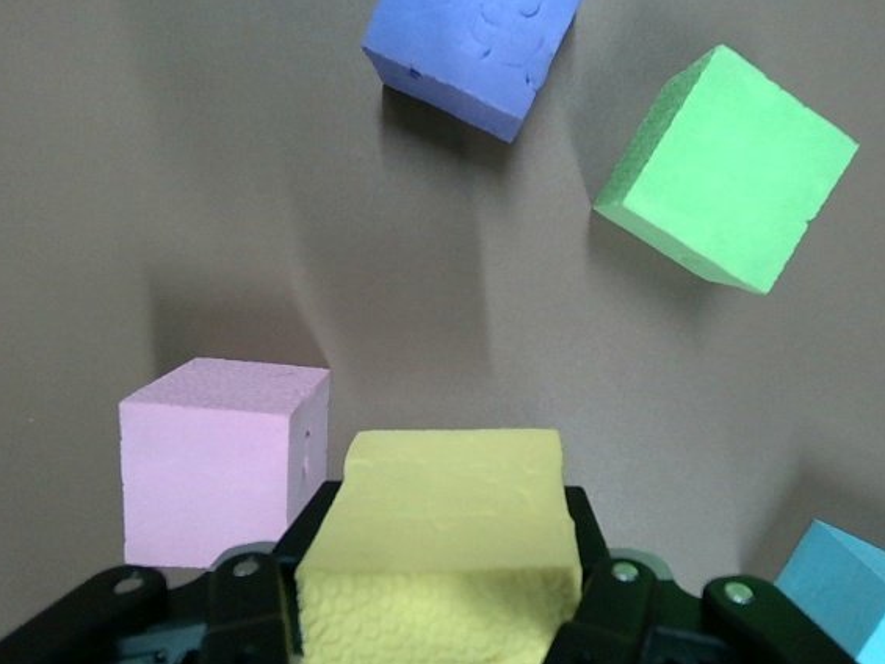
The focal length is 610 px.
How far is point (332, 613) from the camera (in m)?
0.120
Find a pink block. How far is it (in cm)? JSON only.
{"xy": [223, 437], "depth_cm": 21.2}
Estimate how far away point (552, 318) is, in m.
0.269
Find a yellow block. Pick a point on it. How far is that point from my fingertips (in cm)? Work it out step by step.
Where the fingertips would meet: pixel (452, 533), depth ≈ 16.4 cm
Yellow block: pixel (439, 567), depth ≈ 12.1 cm
Ahead = object depth - fingertip depth = 12.1 - 16.4 = -4.3 cm
Right of the fingertips ≈ 0.0 cm
Down from the fingertips ≈ -0.9 cm
Total distance = √(ahead² + right² + down²) = √((-4.3)² + 0.0² + (-0.9)²) = 4.4 cm
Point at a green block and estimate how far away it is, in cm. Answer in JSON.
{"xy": [730, 165], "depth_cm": 20.2}
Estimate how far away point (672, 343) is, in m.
0.273
